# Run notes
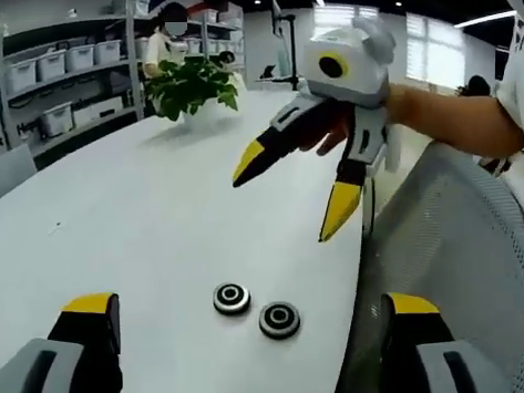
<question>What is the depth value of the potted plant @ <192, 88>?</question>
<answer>Estimated at 0.75 m.</answer>
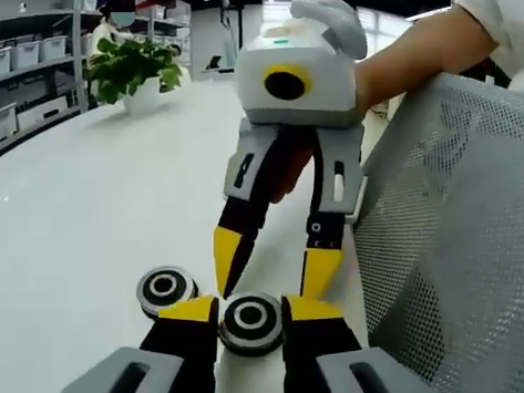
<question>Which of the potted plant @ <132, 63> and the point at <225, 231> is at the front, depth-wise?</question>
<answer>The point at <225, 231> is the nearer one.</answer>
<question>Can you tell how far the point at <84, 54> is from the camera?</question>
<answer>The depth is 1.60 m.</answer>
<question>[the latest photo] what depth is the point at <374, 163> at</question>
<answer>Somewhere near 0.26 m.</answer>
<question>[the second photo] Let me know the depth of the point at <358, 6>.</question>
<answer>I'd say 3.83 m.</answer>
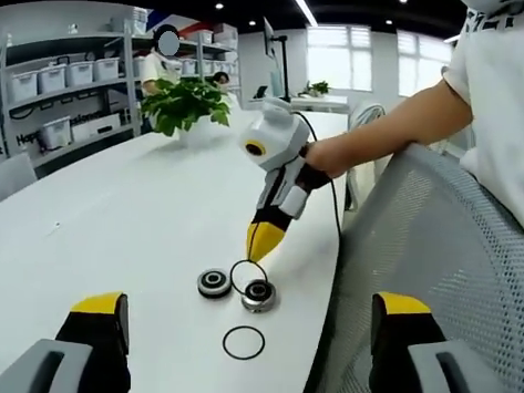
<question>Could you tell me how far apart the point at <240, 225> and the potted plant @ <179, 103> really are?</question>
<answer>Just about 0.63 m.</answer>
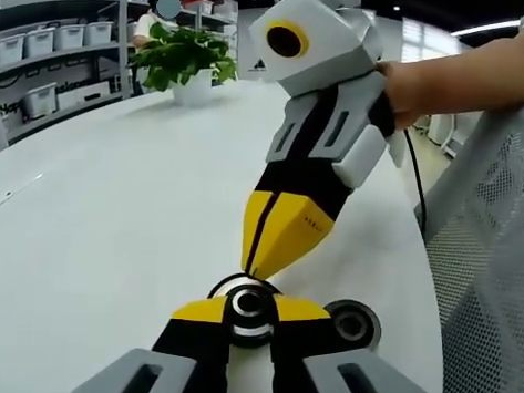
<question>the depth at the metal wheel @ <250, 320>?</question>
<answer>Around 0.12 m.</answer>
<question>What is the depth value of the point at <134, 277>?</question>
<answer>Somewhere near 0.15 m.</answer>
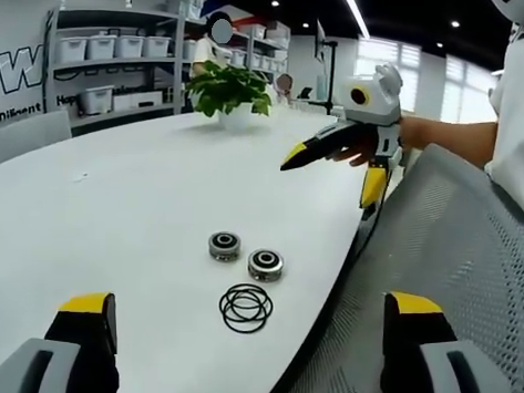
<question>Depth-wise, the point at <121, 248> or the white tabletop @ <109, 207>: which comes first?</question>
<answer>The point at <121, 248>, it seems.</answer>
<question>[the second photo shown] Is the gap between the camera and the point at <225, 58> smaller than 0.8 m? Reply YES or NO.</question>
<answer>NO</answer>
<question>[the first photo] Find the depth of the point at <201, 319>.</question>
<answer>Roughly 0.24 m.</answer>
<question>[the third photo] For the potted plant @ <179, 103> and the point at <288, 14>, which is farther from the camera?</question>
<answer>It would be the point at <288, 14>.</answer>
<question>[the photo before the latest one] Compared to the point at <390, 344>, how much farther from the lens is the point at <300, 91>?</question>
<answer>Roughly 0.05 m.</answer>
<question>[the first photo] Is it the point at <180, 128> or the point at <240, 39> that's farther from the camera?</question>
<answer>The farther one is the point at <240, 39>.</answer>
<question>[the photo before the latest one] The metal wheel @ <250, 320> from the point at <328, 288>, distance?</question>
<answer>It comes to 0.07 m.</answer>
